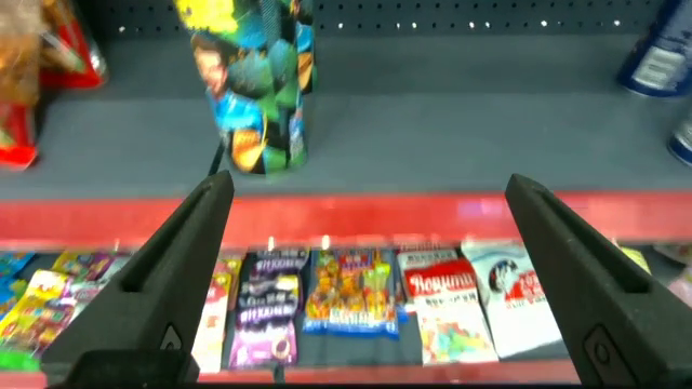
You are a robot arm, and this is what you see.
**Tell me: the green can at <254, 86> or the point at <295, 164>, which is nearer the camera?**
The green can at <254, 86> sits closer.

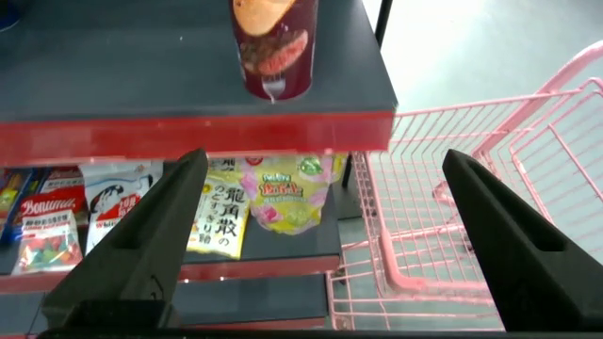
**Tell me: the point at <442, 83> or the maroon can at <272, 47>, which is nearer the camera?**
The maroon can at <272, 47> sits closer.

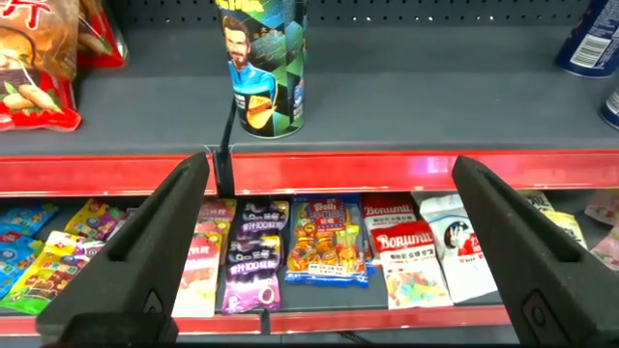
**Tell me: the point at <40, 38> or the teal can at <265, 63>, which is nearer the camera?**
The teal can at <265, 63> sits closer.

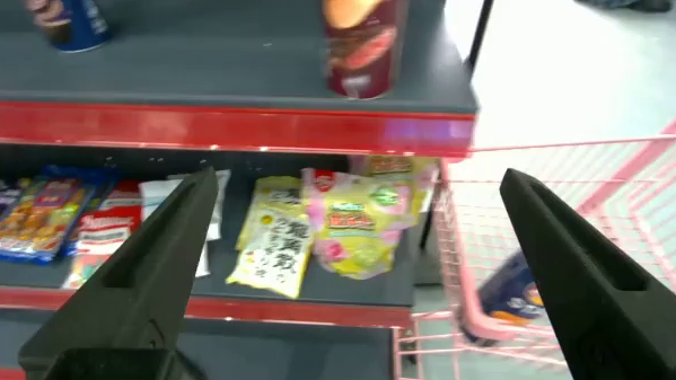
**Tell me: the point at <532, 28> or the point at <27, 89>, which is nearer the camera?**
The point at <27, 89> sits closer.

